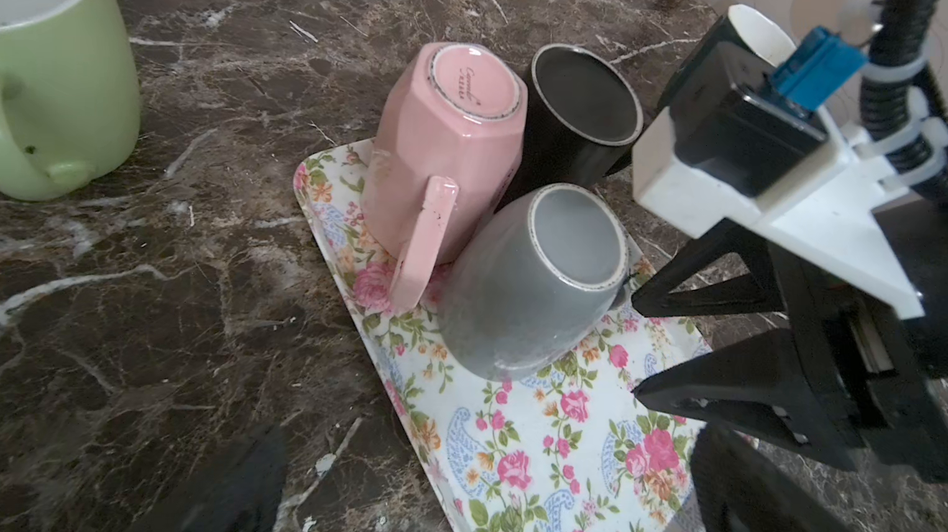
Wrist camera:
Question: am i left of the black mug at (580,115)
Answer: yep

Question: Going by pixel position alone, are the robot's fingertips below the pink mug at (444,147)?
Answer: Yep.

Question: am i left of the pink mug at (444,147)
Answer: nope

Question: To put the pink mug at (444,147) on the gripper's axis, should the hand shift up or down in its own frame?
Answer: In gripper coordinates, pointing straight at the pink mug at (444,147) requires the gripper to move up.

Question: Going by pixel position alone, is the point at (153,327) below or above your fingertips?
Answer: The point at (153,327) appears above the fingertips in the 2D image.

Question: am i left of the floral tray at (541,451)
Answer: yep

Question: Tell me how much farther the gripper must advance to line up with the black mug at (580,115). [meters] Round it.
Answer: The black mug at (580,115) is 0.18 meters ahead.

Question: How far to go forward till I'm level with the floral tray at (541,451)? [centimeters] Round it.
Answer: 9 centimeters forward.

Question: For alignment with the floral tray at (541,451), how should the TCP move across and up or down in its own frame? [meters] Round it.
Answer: Move the gripper 0.03 meters right and 0.14 meters down.

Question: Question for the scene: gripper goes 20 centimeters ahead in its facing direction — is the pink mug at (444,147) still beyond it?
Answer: nope

